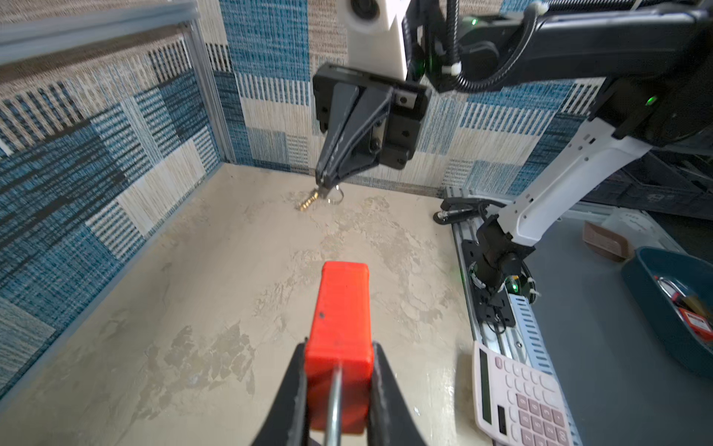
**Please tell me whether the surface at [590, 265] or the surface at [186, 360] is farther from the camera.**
The surface at [590, 265].

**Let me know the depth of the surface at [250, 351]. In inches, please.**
About 17.0 in.

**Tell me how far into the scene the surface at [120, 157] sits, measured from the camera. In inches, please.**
About 20.5 in.

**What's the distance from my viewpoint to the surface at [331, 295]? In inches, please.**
About 3.7 in.

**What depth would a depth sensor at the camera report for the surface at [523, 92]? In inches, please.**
About 23.0 in.

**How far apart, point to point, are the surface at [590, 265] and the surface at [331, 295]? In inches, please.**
About 30.7 in.

